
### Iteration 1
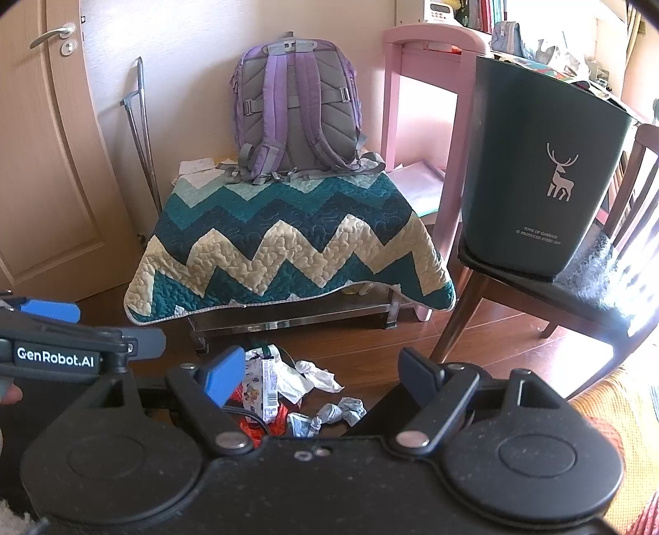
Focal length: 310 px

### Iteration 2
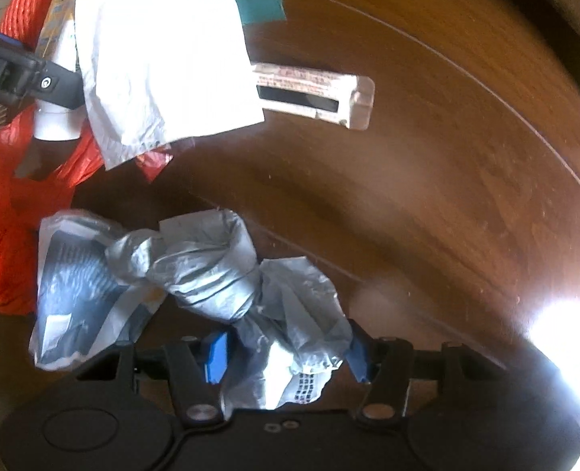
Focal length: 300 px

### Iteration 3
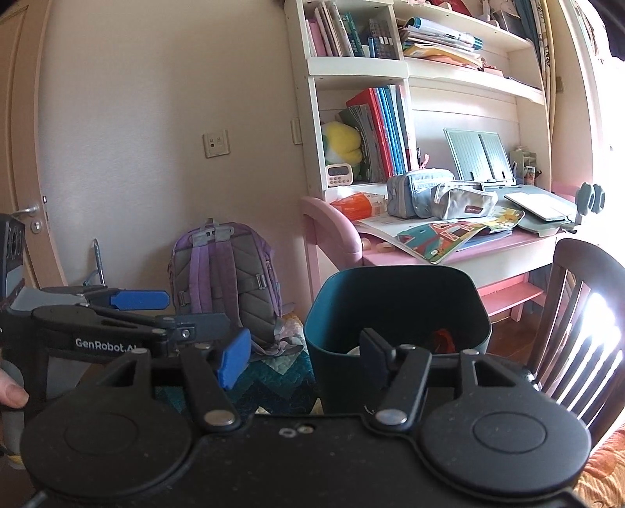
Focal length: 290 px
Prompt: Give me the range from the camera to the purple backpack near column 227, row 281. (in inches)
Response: 33.8 inches

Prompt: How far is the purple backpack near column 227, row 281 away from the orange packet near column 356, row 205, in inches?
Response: 17.3 inches

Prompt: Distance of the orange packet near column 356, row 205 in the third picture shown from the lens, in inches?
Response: 27.9 inches

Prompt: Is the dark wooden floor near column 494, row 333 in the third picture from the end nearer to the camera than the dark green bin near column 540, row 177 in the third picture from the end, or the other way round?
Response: the dark green bin

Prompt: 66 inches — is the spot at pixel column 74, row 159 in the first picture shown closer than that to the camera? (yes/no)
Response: yes

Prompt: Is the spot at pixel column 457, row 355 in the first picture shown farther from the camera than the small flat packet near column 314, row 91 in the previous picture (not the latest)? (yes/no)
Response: yes

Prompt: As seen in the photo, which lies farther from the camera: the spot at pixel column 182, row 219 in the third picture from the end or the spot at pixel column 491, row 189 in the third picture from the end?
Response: the spot at pixel column 182, row 219 in the third picture from the end

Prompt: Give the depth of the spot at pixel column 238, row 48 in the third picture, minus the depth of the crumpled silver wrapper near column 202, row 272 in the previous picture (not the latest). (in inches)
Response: 25.7 inches

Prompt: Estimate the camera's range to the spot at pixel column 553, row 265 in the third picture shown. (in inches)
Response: 19.0 inches

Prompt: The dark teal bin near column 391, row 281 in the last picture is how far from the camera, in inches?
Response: 18.4 inches

